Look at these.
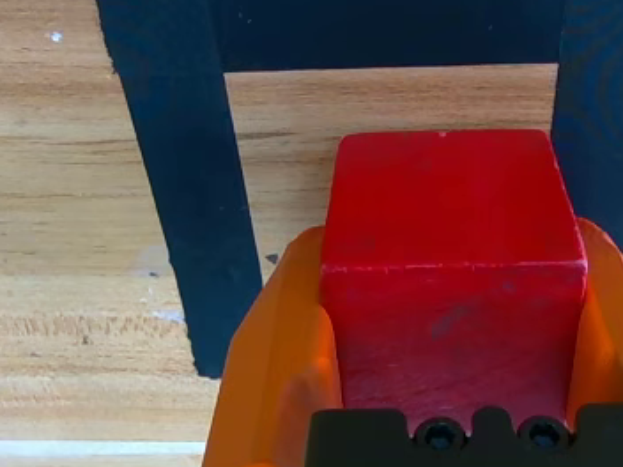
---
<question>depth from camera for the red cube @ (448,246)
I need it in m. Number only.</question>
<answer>0.10</answer>
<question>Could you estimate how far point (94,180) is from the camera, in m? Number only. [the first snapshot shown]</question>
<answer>0.15</answer>
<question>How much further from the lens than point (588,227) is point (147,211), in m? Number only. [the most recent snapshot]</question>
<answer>0.03</answer>
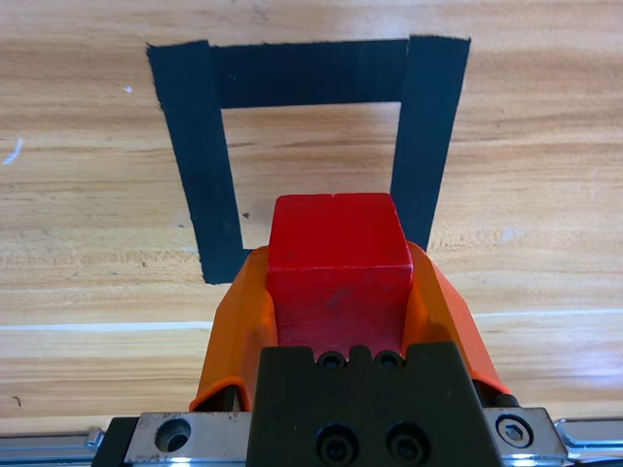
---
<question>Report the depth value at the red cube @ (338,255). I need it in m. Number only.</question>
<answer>0.11</answer>
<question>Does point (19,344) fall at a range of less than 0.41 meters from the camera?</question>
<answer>Yes</answer>
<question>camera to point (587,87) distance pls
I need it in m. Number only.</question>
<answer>0.13</answer>
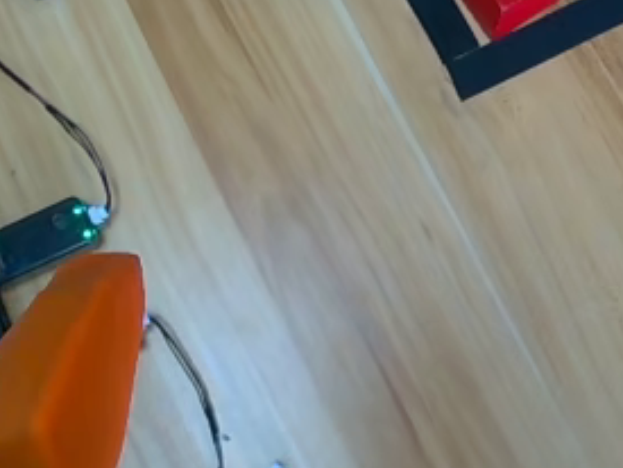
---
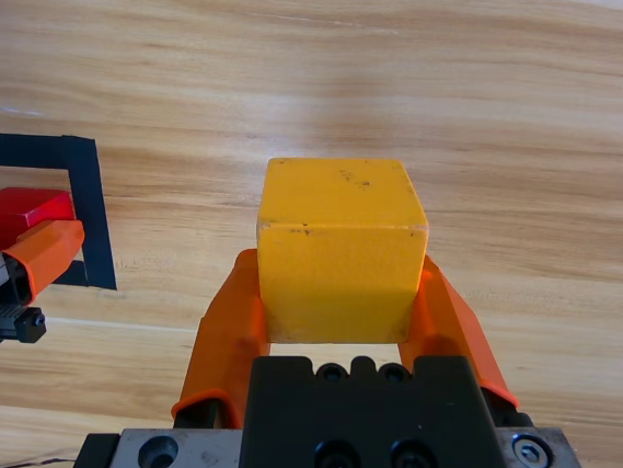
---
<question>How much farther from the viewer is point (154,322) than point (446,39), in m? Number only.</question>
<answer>0.08</answer>
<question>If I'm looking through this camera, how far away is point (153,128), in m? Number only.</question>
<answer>0.25</answer>
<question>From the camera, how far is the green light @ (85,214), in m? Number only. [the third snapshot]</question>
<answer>0.41</answer>
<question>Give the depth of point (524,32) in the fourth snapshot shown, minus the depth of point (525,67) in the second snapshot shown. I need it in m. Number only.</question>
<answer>0.09</answer>
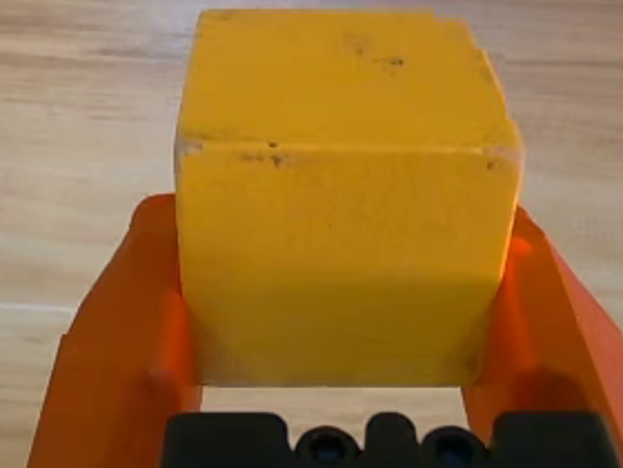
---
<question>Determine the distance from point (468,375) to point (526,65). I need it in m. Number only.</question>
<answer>0.16</answer>
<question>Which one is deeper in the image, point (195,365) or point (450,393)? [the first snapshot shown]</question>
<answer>point (195,365)</answer>
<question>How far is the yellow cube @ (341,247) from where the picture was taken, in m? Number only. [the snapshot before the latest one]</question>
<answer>0.11</answer>
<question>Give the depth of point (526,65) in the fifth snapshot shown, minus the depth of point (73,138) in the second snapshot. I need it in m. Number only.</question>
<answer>0.12</answer>
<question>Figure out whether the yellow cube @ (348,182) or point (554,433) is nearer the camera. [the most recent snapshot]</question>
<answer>point (554,433)</answer>
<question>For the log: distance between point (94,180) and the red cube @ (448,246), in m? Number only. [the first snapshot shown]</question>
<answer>0.08</answer>
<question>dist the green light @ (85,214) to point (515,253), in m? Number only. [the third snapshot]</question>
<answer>0.20</answer>
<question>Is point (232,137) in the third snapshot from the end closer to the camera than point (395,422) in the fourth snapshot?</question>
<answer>No</answer>
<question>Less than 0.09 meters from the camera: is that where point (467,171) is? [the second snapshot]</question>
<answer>No</answer>
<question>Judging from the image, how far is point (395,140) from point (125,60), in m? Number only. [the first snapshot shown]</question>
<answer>0.05</answer>
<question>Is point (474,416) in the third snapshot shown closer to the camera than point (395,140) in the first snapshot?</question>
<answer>No</answer>
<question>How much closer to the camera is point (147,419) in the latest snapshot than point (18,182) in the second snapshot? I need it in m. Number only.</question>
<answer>0.05</answer>
